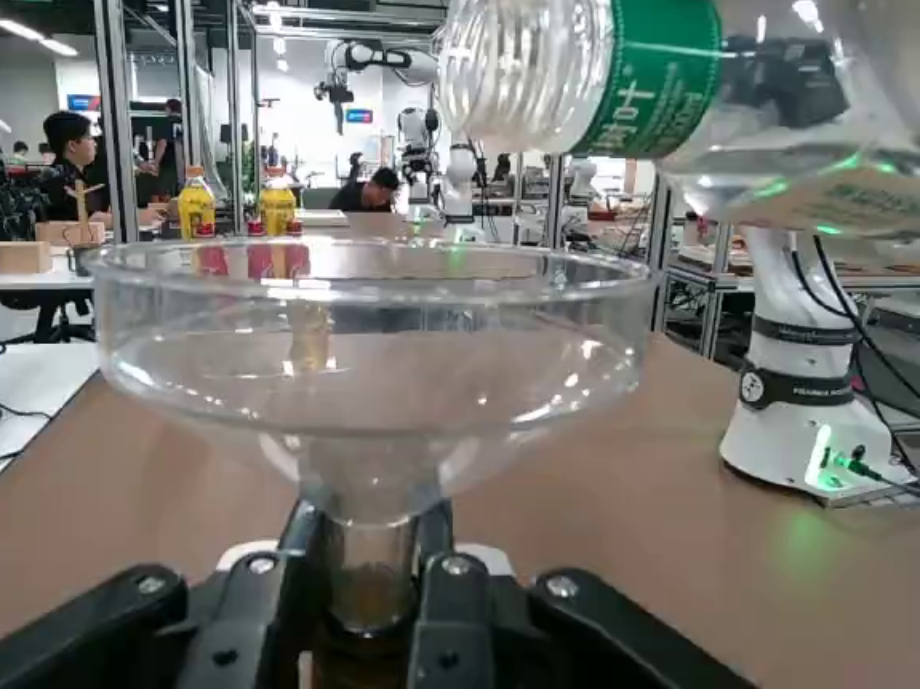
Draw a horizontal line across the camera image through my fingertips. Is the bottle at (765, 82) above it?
Yes.
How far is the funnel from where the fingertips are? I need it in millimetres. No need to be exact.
Distance from the fingertips to the funnel: 69 mm.
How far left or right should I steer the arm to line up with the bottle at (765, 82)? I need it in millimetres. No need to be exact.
Relative to the jaws, the side-to-side position of the bottle at (765, 82) is 137 mm to the right.
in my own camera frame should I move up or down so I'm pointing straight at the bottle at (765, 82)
For the jaws to point directly at the bottle at (765, 82), the camera frame direction is up.
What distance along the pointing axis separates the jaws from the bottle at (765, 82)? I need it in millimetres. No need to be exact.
Depth-wise, along the approach, the bottle at (765, 82) lies in front of the fingers by 89 mm.
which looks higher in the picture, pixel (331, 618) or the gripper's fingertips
In the picture, the gripper's fingertips appear higher than pixel (331, 618).
